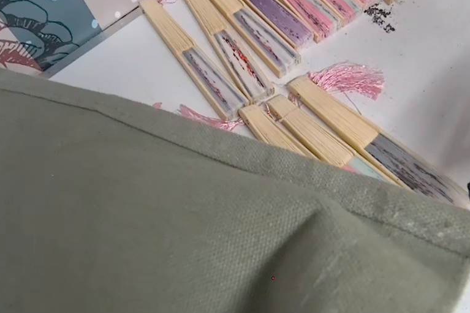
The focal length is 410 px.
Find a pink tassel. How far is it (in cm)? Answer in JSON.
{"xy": [347, 76], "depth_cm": 44.5}
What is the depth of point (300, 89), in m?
0.434
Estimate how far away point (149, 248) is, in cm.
12.1
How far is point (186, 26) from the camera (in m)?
0.491
